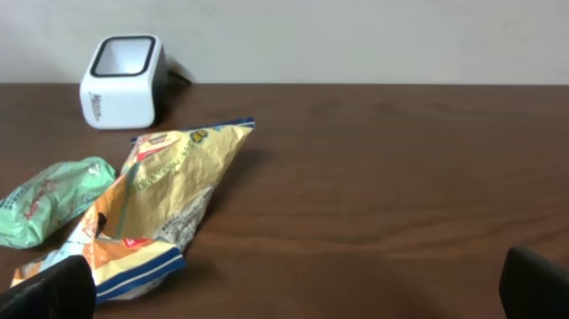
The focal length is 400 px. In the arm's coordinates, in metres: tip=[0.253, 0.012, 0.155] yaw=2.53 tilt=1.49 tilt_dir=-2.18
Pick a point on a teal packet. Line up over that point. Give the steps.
Teal packet: at (58, 194)
Going straight down, the gripper lands: below the image
Error right in the image ≈ -0.206 m
Error up in the image ≈ 0.210 m
Image right, in the arm's axes = (cos(yaw), sin(yaw)) = (cos(2.53), sin(2.53)) = (-0.819, 0.574)
Image up, in the arm's axes = (-sin(yaw), cos(yaw)) = (-0.574, -0.819)
Move = error right × image right + error up × image up = -0.206 × (-0.819, 0.574) + 0.210 × (-0.574, -0.819) = (0.048, -0.290) m
Goal = tip + move = (0.253, 0.012) + (0.048, -0.290) = (0.301, -0.278) m
Length of the move = √(0.048² + (-0.290)²) = 0.294 m
Lined up to begin with (within 0.02 m)? 0.294 ≥ 0.02, so no
